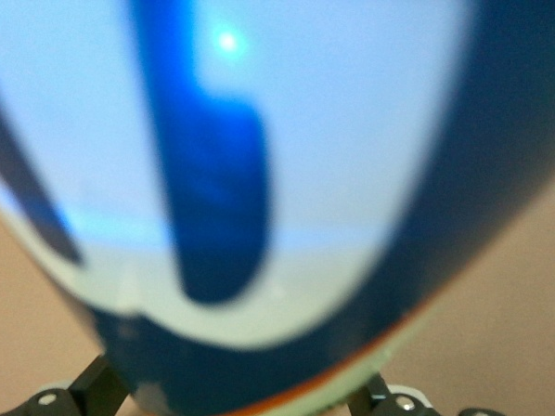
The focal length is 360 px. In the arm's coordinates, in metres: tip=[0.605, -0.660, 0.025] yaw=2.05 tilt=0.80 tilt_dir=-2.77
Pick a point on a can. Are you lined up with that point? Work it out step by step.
Can: at (238, 232)
Where the gripper would land if lowered straight down: (238, 362)
Error right in the image ≈ -0.003 m
Error up in the image ≈ 0.029 m
Image right, in the arm's axes = (cos(yaw), sin(yaw)) = (cos(2.05), sin(2.05)) = (-0.461, 0.887)
Image up, in the arm's axes = (-sin(yaw), cos(yaw)) = (-0.887, -0.461)
Move = error right * image right + error up * image up = -0.003 * (-0.461, 0.887) + 0.029 * (-0.887, -0.461) = (-0.024, -0.016) m
Goal = tip + move = (0.605, -0.660) + (-0.024, -0.016) = (0.581, -0.676) m
Distance to move = sqrt((-0.024)^2 + (-0.016)^2) = 0.029 m
Lined up (within 0.02 m)? 0.029 >= 0.02, so no
